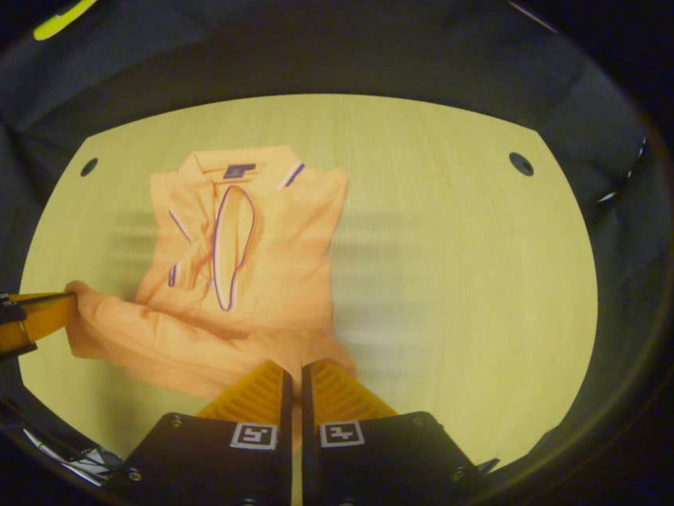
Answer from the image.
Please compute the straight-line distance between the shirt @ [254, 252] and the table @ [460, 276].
About 0.228 m, straight-line.
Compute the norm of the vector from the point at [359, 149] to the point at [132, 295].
Around 0.373 m.
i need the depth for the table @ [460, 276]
Roughly 0.263 m.
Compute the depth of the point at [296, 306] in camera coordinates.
The point at [296, 306] sits about 0.236 m away.
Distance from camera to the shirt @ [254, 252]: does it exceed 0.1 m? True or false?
True.
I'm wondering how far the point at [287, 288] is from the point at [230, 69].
Straight line: 0.417 m.
